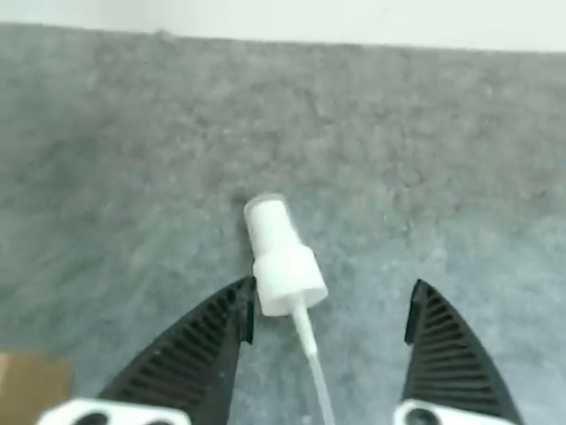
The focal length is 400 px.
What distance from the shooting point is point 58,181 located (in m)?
0.162

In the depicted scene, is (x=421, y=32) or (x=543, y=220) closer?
(x=543, y=220)

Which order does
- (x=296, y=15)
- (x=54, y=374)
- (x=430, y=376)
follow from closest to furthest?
(x=430, y=376)
(x=54, y=374)
(x=296, y=15)

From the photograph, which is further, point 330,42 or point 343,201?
point 330,42

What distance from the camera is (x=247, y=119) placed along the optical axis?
0.180 meters

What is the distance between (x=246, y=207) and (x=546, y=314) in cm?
12.0

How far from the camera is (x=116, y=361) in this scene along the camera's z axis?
0.439 feet

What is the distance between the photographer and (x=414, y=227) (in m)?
0.161

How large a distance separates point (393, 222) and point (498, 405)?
3.56 inches

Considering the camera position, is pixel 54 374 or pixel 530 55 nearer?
pixel 54 374

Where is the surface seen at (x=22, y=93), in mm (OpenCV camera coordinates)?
(-122, -54, 180)

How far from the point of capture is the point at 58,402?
0.115 metres

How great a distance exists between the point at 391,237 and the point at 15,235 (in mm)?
144

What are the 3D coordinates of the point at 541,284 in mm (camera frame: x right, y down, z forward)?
(95, 27, 153)

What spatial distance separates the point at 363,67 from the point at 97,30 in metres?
0.133

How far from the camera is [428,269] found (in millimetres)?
153

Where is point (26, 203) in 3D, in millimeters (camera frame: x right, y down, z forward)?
(-105, -4, 157)

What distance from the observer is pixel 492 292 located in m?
0.151

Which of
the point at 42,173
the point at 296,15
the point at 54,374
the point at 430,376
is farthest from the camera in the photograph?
the point at 296,15

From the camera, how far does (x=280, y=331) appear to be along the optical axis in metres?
0.140

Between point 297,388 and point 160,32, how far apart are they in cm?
17.6

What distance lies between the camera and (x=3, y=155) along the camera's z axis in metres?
0.166

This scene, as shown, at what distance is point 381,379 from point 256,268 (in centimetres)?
5.6
